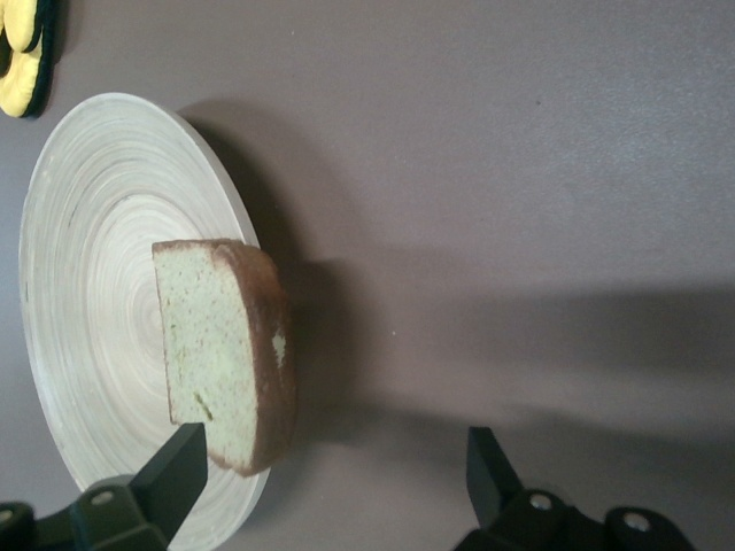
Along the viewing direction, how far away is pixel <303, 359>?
255 millimetres.
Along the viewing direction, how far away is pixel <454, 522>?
210 millimetres.
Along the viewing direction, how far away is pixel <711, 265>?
147 millimetres.
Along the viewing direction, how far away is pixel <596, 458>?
173 millimetres.
